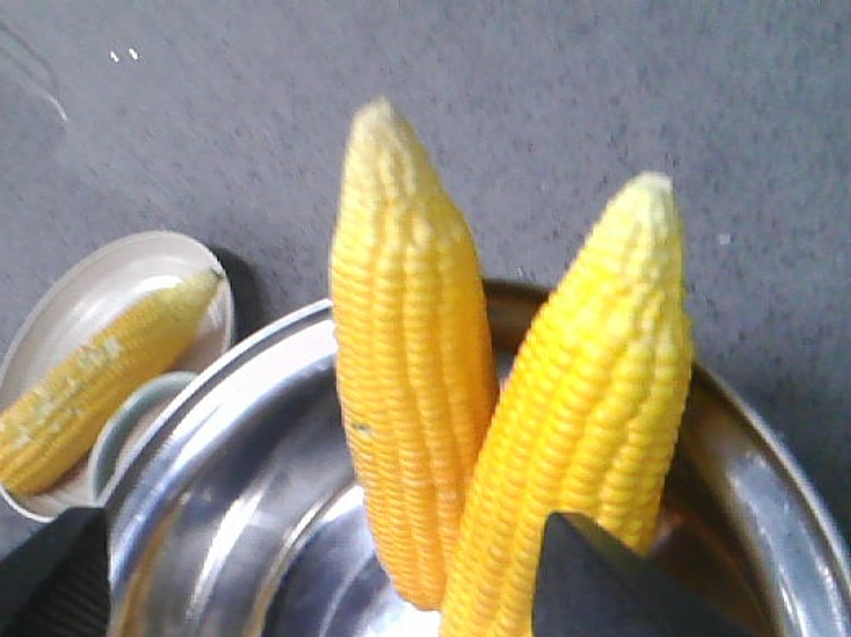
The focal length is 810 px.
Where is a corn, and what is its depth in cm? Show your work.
Location: (580, 440)
Endpoints: (484, 447), (656, 504)
Size in the image = sqrt((656 - 484)^2 + (504 - 447)^2) = 181 px
Real size: about 4.2 cm
Depth = focal length * real size / size in the image = 810 * 4.2 / 181 = 18.8 cm
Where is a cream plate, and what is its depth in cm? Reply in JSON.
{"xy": [138, 265], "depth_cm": 53.6}
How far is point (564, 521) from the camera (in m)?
0.113
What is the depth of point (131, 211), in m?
0.603
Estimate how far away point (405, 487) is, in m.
0.231
